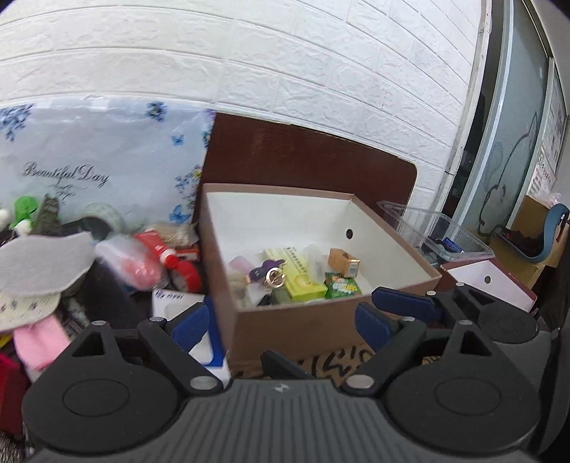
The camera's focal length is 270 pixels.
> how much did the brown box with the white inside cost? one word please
unknown
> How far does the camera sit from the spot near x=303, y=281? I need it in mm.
Approximately 412 mm
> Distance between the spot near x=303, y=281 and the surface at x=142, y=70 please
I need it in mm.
Approximately 423 mm
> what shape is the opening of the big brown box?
roughly rectangular
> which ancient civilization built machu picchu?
machu picchu was built by the inca.
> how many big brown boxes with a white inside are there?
there's one big brown box with a white inside.
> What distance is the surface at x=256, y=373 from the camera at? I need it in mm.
Approximately 277 mm
